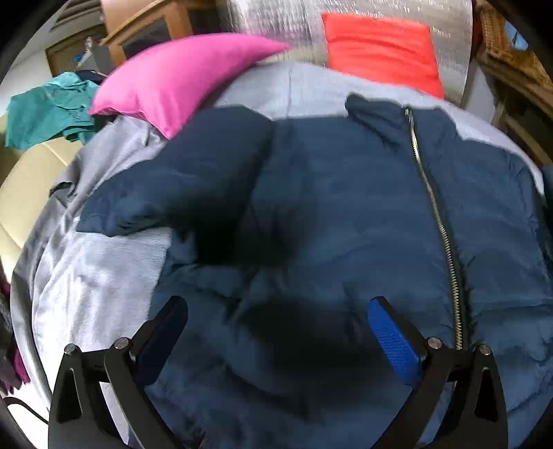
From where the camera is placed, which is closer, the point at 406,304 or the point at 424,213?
the point at 406,304

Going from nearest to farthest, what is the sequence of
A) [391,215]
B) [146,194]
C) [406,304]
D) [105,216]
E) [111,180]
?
[406,304], [146,194], [391,215], [105,216], [111,180]

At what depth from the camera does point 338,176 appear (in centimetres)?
17.8

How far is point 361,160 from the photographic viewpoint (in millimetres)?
183

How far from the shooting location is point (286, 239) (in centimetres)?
15.3

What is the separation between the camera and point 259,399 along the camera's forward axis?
0.09m

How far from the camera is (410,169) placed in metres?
0.17

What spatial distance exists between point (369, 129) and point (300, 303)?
0.20 metres

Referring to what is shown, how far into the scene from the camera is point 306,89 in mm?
329

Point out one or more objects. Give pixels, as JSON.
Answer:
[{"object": "orange cushion", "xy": [380, 52]}]

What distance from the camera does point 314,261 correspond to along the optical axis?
0.14m

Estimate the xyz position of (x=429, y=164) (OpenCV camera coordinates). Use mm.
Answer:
(157, -75, 166)

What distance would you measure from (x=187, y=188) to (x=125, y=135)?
389 millimetres

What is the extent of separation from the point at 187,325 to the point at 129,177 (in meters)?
0.20

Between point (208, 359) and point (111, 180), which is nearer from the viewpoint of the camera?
point (208, 359)

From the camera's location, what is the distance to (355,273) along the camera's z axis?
126 mm

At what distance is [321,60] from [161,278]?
81.3 cm

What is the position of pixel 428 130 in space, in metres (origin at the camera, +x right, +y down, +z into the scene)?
(0.178, -0.125, 0.177)
